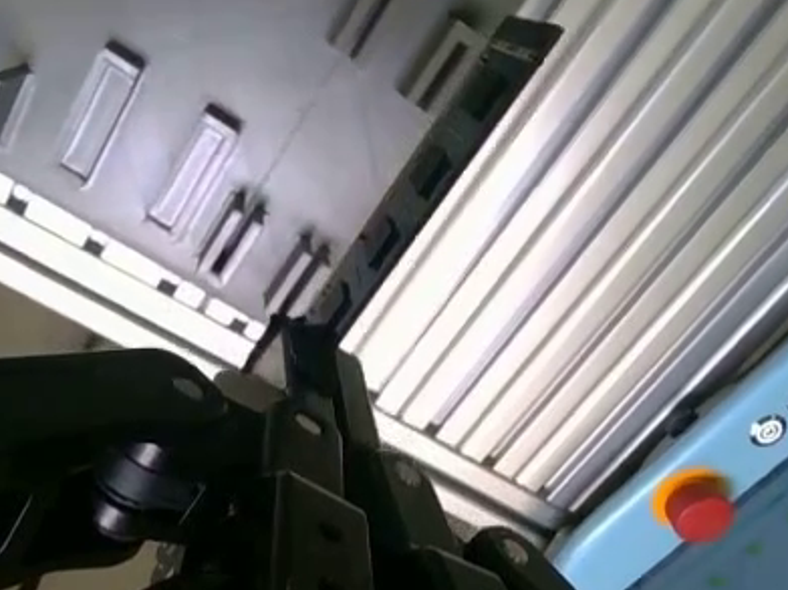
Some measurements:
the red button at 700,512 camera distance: 38.1 cm
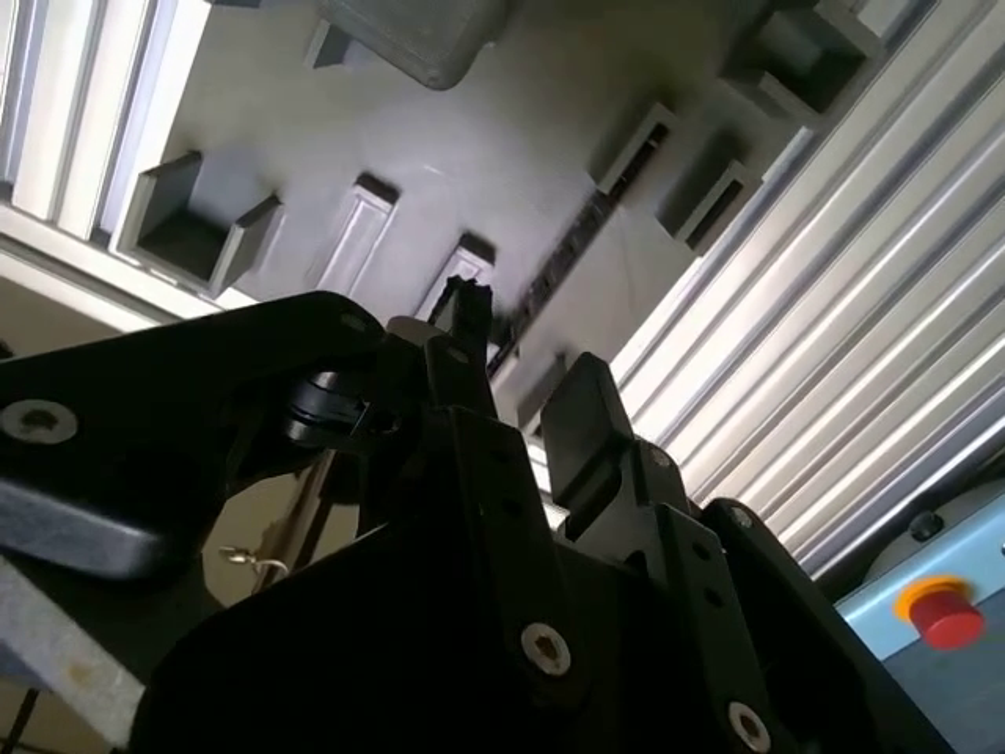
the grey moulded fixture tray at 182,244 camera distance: 24.1 cm
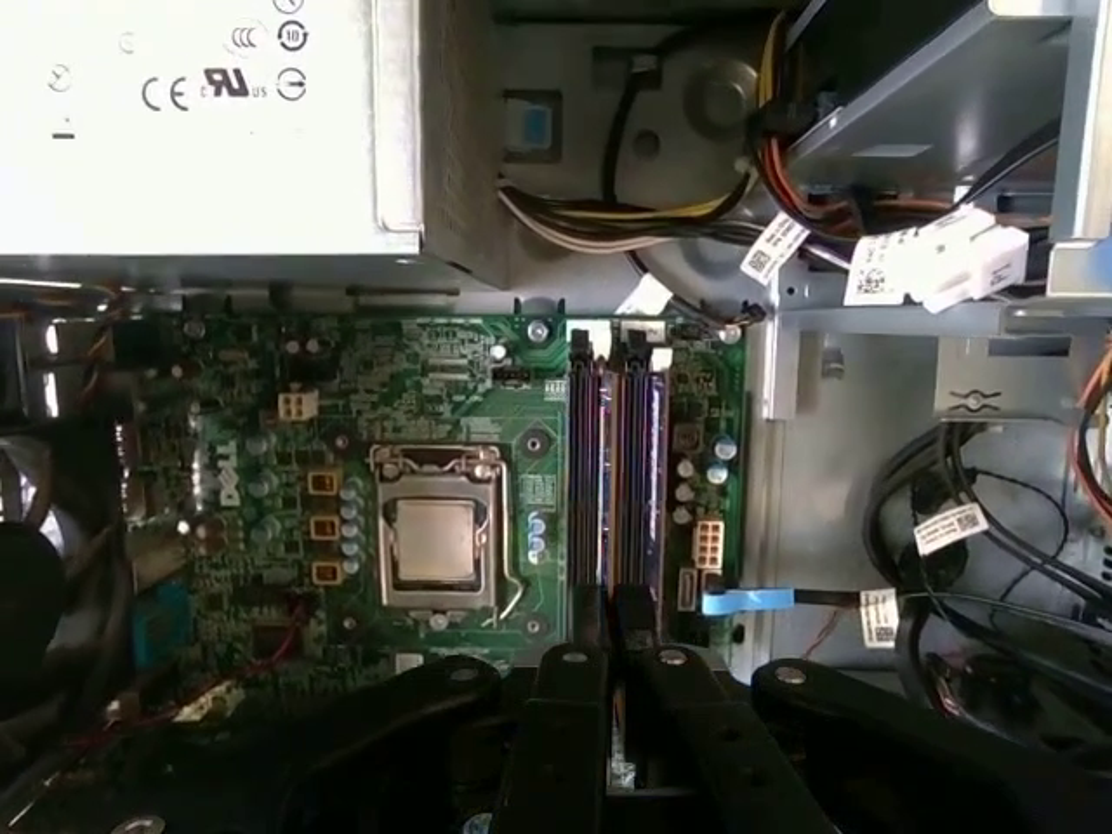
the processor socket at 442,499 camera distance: 26.6 cm
